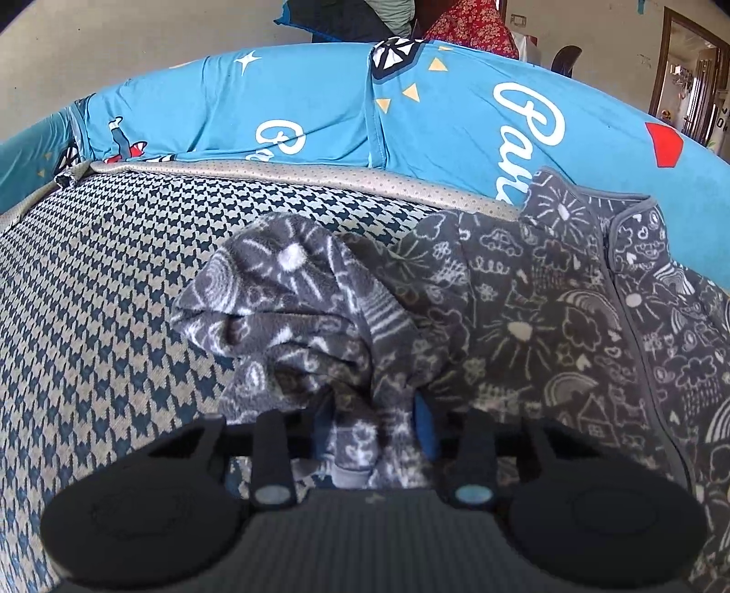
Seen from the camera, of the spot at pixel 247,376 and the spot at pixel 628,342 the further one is the spot at pixel 628,342.
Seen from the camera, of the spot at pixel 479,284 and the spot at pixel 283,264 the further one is the spot at pixel 479,284.
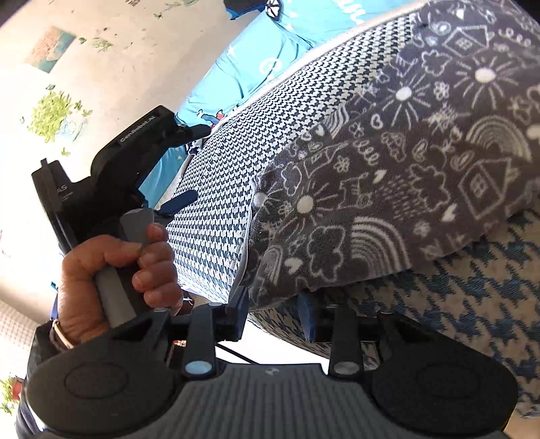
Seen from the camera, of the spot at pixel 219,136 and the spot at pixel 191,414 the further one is the spot at pixel 219,136.
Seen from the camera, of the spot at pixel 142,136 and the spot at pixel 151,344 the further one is the spot at pixel 142,136.
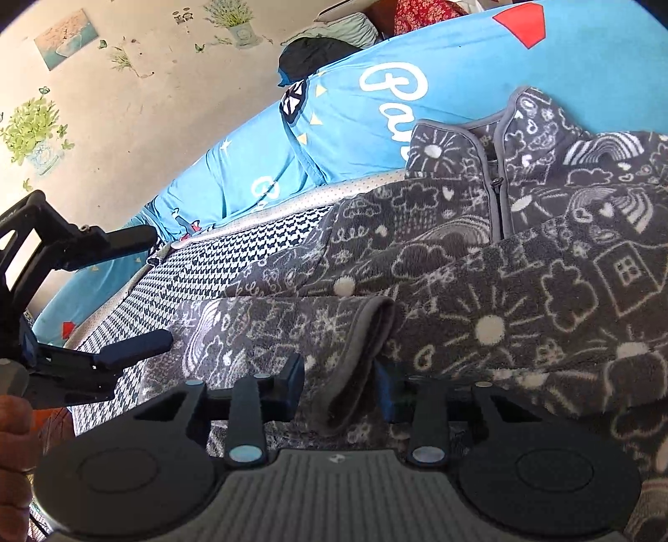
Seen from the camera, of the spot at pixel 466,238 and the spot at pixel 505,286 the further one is the spot at pixel 466,238.
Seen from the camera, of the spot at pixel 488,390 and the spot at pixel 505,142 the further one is the spot at pixel 505,142.
